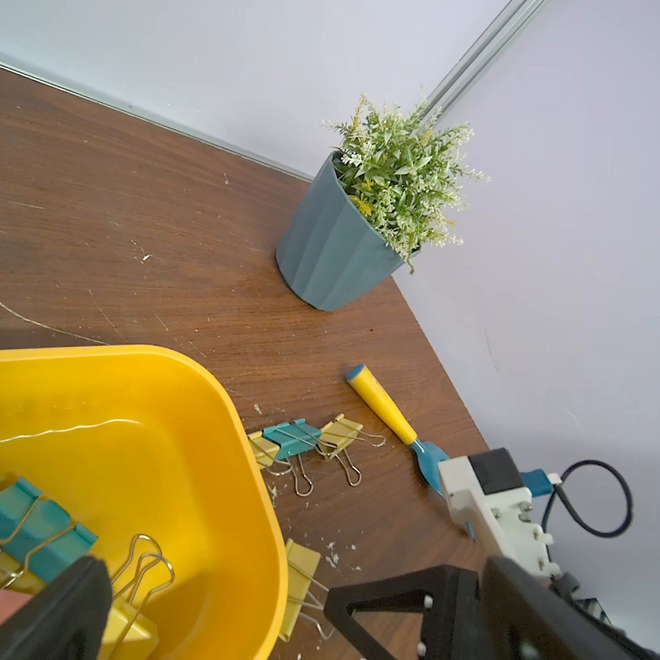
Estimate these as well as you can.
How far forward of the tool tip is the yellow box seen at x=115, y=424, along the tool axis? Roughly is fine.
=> It's 14 centimetres.
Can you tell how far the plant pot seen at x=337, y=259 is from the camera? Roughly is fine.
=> About 40 centimetres.
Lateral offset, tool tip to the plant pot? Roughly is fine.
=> That's 5 centimetres right.
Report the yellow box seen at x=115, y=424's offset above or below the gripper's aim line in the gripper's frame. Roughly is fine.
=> The gripper should go 7 centimetres down.
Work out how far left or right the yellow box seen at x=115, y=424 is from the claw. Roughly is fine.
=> Approximately 11 centimetres left.
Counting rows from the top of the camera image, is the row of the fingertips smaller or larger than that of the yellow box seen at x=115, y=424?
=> The row number is larger for the fingertips.
